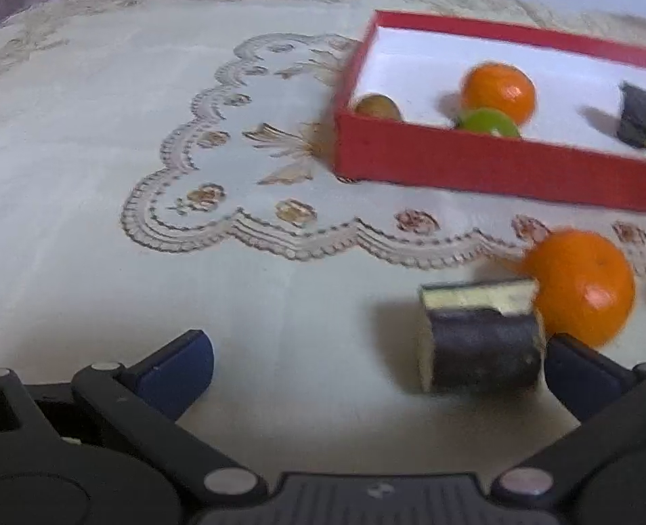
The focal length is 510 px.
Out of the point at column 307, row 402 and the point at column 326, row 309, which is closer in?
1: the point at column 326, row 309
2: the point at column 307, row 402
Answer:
2: the point at column 307, row 402
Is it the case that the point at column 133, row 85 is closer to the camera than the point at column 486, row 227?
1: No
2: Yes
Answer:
1: No
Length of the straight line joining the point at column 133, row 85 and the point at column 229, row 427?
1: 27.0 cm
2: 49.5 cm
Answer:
1: 27.0 cm
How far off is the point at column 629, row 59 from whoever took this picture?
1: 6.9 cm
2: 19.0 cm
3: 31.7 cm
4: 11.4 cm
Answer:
3: 31.7 cm
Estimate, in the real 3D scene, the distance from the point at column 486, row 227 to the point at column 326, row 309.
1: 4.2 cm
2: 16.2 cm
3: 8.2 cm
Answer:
3: 8.2 cm
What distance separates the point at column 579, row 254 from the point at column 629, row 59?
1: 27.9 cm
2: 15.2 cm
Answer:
1: 27.9 cm
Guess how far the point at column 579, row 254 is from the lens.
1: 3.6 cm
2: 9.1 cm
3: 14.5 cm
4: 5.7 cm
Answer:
3: 14.5 cm
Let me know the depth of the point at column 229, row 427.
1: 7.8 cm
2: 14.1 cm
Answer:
2: 14.1 cm
